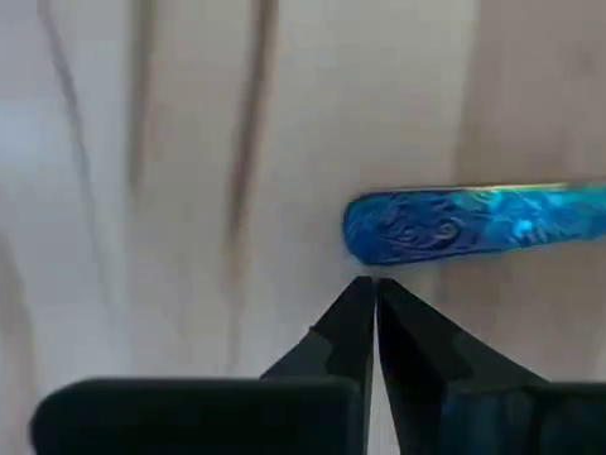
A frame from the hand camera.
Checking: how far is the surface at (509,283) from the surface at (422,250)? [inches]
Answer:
1.0 in.
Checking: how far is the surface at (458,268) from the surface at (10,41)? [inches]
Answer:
5.1 in.
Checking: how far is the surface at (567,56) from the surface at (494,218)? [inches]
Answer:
1.6 in.
